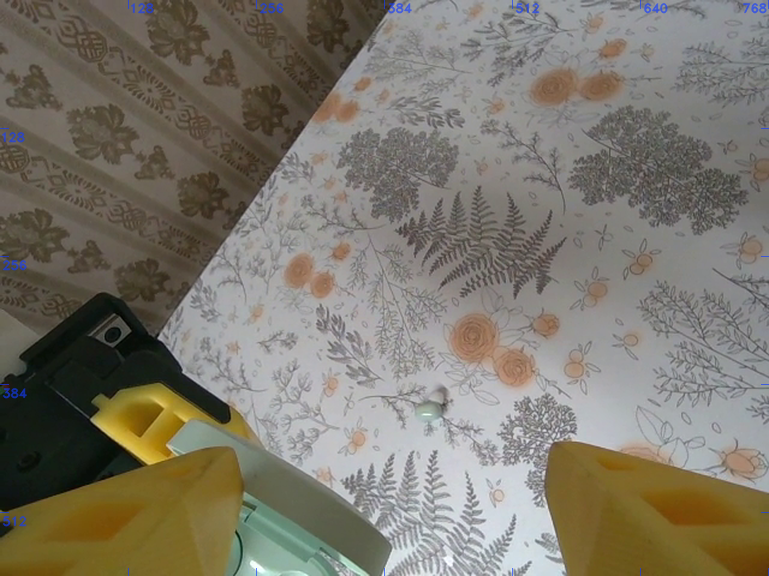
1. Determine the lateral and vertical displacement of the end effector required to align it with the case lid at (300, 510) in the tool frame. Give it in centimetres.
2.3 to the left, then 3.0 down
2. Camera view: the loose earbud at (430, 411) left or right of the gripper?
right
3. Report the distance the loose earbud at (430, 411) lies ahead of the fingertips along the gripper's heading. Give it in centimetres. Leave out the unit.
21.7
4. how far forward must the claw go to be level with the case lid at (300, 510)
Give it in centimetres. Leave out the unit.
1.5
